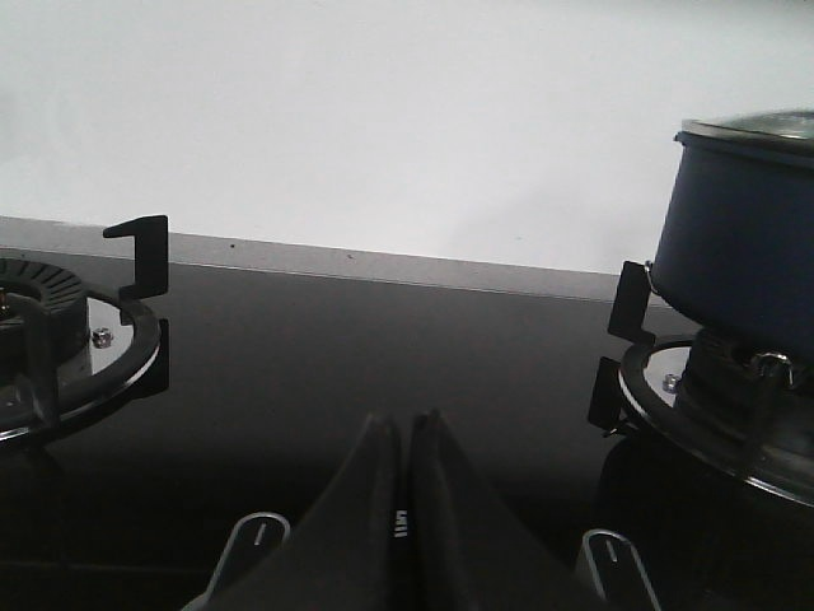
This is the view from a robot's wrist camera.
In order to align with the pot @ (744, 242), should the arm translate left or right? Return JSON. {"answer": "right"}
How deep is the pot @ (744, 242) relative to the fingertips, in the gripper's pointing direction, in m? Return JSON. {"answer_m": 0.165}
